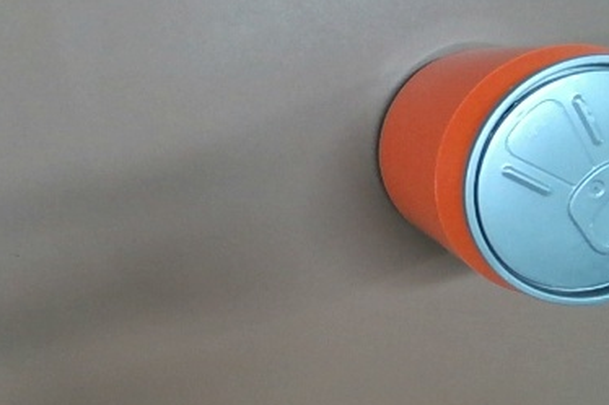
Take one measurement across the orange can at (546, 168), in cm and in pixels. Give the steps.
Real size ≈ 16.2 cm
Opposite edges: (507, 287), (587, 46)
Size in pixels = √((587 − 507)² + (287 − 46)²) = 254 px
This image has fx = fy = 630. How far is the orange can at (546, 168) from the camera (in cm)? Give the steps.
Distance from the camera = focal length × real size ÷ size in pixels = 630 × 16.2 ÷ 254 = 40.2 cm
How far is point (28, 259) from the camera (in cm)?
62.7
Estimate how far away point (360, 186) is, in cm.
61.5
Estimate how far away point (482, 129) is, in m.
0.401
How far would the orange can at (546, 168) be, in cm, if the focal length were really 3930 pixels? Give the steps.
Distance from the camera = focal length × real size ÷ size in pixels = 3930 × 16.2 ÷ 254 = 250.7 cm
